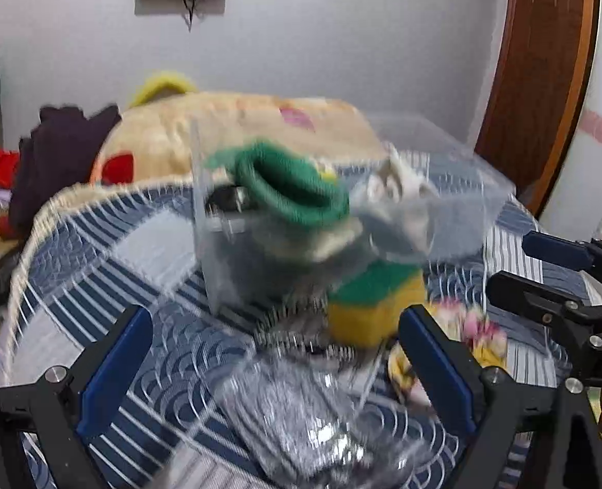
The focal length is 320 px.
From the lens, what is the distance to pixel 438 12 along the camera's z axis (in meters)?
1.42

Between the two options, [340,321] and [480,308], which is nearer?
[340,321]

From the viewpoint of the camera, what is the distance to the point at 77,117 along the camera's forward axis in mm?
610

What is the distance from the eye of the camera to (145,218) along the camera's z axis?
267mm

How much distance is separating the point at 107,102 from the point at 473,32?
7.573 ft

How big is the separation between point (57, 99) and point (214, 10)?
875 millimetres

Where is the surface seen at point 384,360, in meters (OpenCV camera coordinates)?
(0.054, 0.074, 0.189)

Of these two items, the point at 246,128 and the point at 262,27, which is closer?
the point at 246,128

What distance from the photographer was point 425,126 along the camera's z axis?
12.74 inches

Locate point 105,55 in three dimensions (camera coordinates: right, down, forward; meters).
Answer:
(-0.885, -0.852, 1.054)

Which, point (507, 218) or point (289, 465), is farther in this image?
point (507, 218)

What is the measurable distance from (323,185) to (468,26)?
227.7cm

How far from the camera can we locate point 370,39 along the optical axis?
1.45 meters

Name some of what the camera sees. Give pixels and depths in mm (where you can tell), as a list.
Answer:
- striped cloth (152, 279): 218 mm
- silvery mesh scrubber (302, 424)

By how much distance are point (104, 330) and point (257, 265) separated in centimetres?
11.5

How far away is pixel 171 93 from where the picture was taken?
4.217 ft

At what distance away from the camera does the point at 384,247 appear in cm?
21.7

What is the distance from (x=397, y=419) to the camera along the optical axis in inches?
6.28
